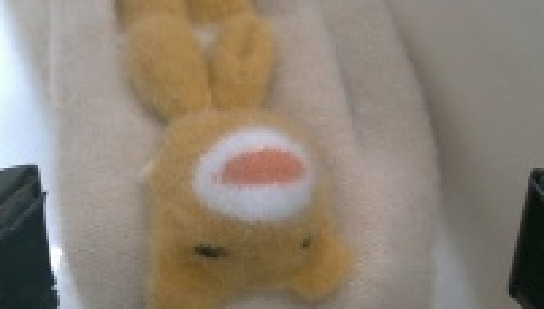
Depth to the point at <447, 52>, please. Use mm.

149 mm

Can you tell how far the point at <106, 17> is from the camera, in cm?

14.6 cm

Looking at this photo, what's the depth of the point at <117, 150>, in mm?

129 mm

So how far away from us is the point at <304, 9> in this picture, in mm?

148 mm

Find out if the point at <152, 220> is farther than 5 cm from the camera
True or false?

True

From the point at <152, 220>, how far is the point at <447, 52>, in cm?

8.3 cm

